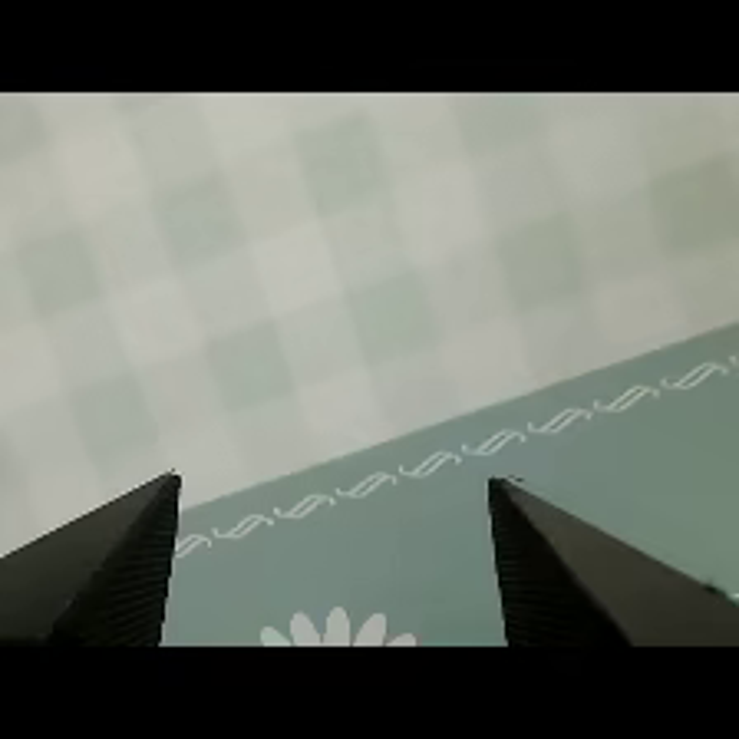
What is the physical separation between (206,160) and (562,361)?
8.04 inches

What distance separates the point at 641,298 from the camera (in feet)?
1.28

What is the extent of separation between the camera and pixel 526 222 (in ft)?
1.27

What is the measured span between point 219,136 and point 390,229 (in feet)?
0.32

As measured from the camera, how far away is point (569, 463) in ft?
1.33

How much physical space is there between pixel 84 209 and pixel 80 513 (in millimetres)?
161

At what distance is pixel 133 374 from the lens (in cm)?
41.4

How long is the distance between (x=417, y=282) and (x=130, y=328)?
150mm

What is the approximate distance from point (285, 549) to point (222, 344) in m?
0.11

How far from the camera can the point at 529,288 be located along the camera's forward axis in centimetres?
39.4

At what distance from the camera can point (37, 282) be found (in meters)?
0.41

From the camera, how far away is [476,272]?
39.4cm

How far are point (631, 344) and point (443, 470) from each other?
11.3cm

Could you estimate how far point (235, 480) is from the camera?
41.9 centimetres

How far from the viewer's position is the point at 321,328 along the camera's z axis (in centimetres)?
40.4

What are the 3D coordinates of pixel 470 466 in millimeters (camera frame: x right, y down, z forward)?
(65, 44, 410)

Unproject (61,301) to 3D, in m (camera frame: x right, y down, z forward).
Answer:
(-0.147, -0.042, 0.411)

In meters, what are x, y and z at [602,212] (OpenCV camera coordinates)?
(0.125, -0.082, 0.385)
